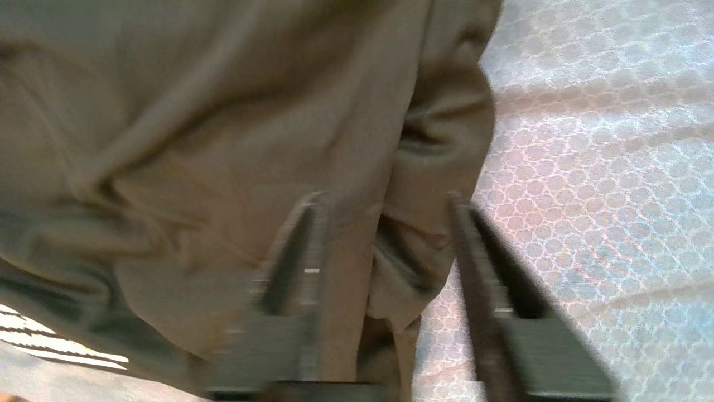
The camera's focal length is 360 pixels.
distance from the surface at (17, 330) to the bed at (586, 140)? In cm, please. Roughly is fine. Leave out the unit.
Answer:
37
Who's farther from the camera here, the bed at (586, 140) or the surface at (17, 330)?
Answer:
surface at (17, 330)
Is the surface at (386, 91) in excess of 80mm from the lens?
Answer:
yep
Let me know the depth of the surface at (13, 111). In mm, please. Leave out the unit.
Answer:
196
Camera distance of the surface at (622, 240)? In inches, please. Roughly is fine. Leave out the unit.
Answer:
6
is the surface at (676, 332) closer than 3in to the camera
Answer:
nope
